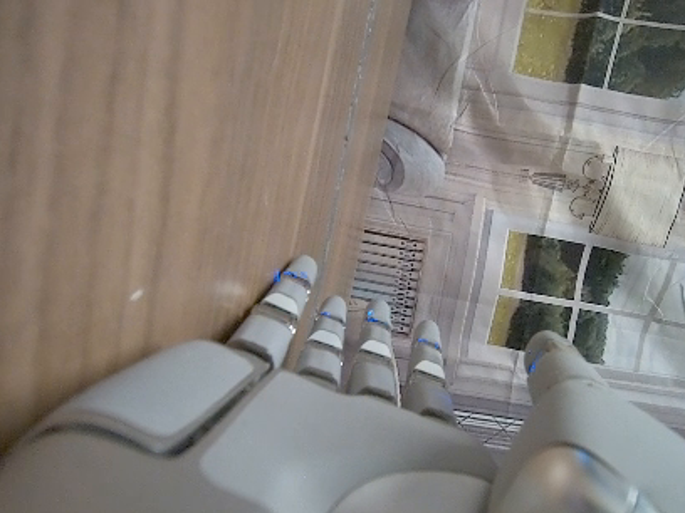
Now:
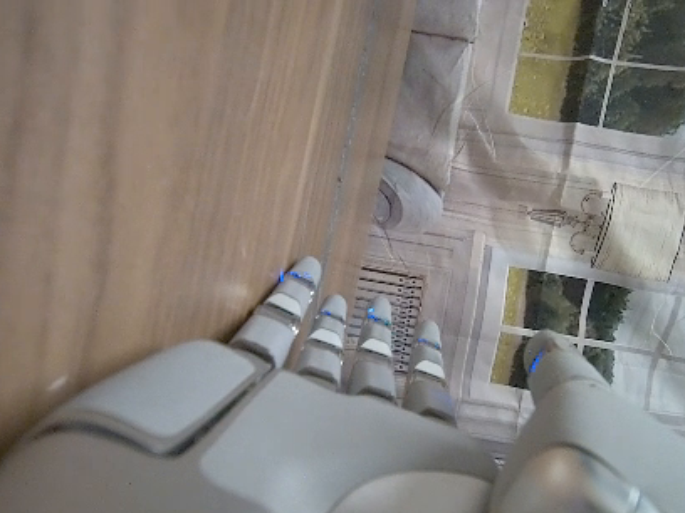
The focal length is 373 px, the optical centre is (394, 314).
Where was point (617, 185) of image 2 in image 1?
[618, 149]
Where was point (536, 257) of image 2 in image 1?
[536, 221]
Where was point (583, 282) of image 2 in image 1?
[581, 247]
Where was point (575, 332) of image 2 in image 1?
[570, 296]
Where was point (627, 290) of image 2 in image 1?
[623, 255]
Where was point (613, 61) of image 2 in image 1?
[621, 18]
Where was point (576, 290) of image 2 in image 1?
[574, 255]
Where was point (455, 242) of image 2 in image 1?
[456, 205]
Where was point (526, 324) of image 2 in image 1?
[523, 287]
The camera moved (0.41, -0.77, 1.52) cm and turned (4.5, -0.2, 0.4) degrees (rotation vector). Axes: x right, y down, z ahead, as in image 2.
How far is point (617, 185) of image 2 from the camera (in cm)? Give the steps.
In image 1: (618, 149)
Lens distortion: small, but non-square pixels can throw off triangulation
Depth ≈ 51.3 cm
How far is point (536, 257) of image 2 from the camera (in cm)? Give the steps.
In image 1: (536, 221)
Lens distortion: small
With the camera's turn undone = (536, 221) rotated by (-4.5, 0.2, -0.4) degrees = (535, 251)
Shift in y = 251 - 257 = -6 px, too small to triangulate
Depth ≈ 54.8 cm
